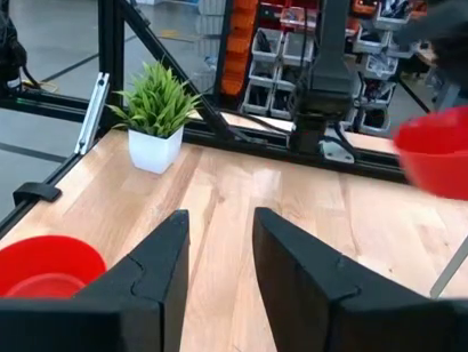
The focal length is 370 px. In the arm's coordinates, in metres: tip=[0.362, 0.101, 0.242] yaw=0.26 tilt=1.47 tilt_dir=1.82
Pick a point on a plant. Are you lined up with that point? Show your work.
Plant: at (161, 105)
Where the gripper would land if lowered straight down: below the image
Offset right in the image: about -0.033 m
Offset up in the image: about 0.407 m
Image right, in the arm's axes = (cos(yaw), sin(yaw)) = (cos(0.26), sin(0.26)) = (0.966, 0.257)
Image up, in the arm's axes = (-sin(yaw), cos(yaw)) = (-0.257, 0.966)
Move = offset right * image right + offset up * image up = -0.033 * (0.966, 0.257) + 0.407 * (-0.257, 0.966) = (-0.136, 0.385) m
Goal = tip + move = (0.362, 0.101) + (-0.136, 0.385) = (0.226, 0.486) m
Length of the move = sqrt((-0.136)^2 + 0.385^2) = 0.408 m
Lined up (within 0.02 m)? 0.408 >= 0.02, so no
